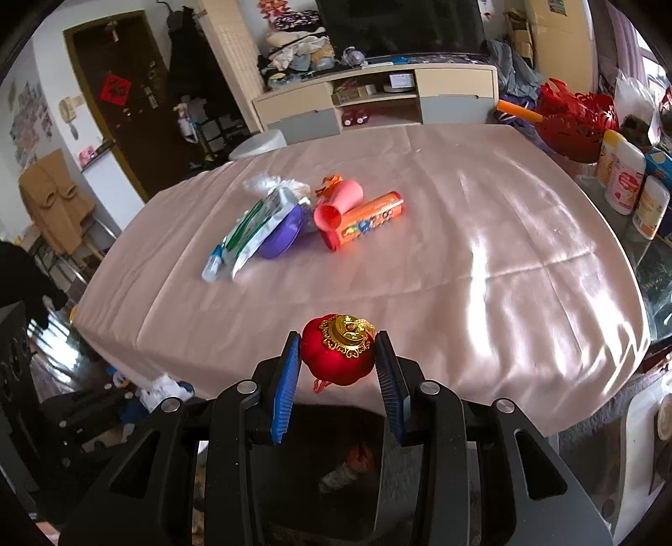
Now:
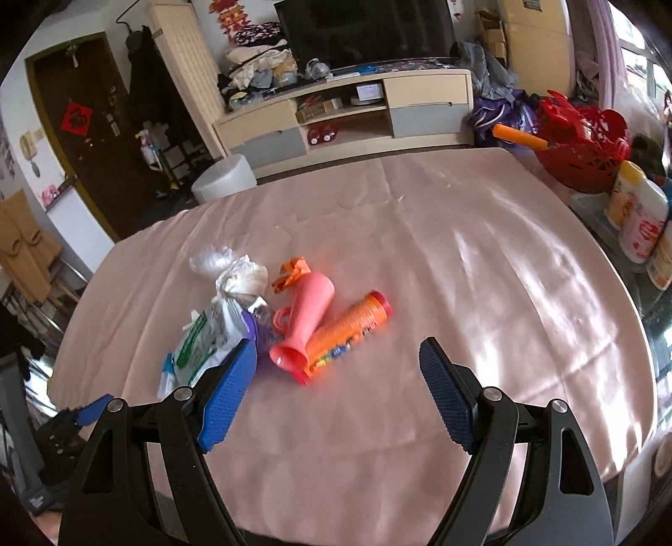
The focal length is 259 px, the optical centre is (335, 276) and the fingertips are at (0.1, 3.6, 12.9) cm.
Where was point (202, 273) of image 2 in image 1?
[254, 191]
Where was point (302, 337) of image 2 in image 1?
[338, 208]
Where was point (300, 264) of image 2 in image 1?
[338, 176]
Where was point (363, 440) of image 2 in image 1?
[378, 288]
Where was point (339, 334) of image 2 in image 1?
[365, 212]
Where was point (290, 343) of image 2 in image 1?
[330, 204]
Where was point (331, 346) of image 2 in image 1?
[359, 219]
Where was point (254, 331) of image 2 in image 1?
[300, 216]
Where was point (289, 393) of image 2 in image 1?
[321, 260]
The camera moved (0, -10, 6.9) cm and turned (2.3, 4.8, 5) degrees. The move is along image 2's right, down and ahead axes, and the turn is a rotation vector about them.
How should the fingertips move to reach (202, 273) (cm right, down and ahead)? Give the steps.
Same point in image 1: (254, 191)
Lens distortion: too large to triangulate
Depth ≈ 30.4 cm
Right of the camera ≈ -17.1 cm
Down from the camera ≈ -0.4 cm
Offset = (right, down, depth) - fingertips = (-17.1, -0.4, 30.4) - (0.1, 3.6, 12.9) = (-17.2, -4.0, 17.5) cm
Between the fingers? no
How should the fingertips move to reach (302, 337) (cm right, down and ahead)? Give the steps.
Same point in image 1: (338, 208)
Lens distortion: small
With the camera's turn undone = (338, 208) rotated by (-2.3, -4.8, -5) degrees = (311, 220)
Parallax in y = 220 - 337 = -117 px
Pixels from centre = 220 - 276 = -56 px
Depth = (focal length × move down - pixels from centre × move ahead) / parallax = (259 × (-10) - (-56) × 6.9) / (-117) = (-2590 - (-386.4)) / (-117) = -2203.6 / (-117) = 18.8 cm
Right of the camera ≈ -2.5 cm
Down from the camera ≈ 4.6 cm
Offset = (right, down, depth) - fingertips = (-2.5, 4.6, 18.8) - (0.1, 3.6, 12.9) = (-2.6, 1.0, 5.9) cm
Between the fingers? no
